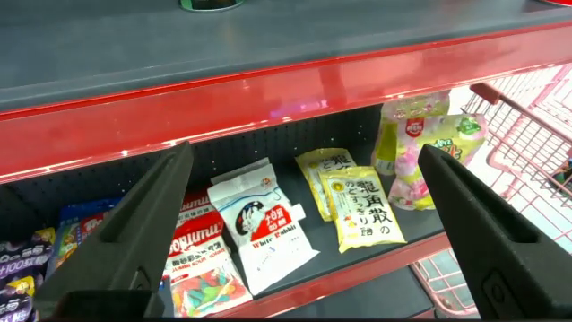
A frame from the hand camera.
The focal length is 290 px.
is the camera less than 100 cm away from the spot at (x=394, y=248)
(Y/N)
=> Y
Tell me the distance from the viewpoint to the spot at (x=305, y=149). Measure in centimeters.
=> 71.7 cm
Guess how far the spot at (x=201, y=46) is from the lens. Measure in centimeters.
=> 22.4 cm
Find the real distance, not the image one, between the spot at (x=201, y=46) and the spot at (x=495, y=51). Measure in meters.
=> 0.246 m
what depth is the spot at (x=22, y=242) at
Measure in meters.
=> 0.540 m
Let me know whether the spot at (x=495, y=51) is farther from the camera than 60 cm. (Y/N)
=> N
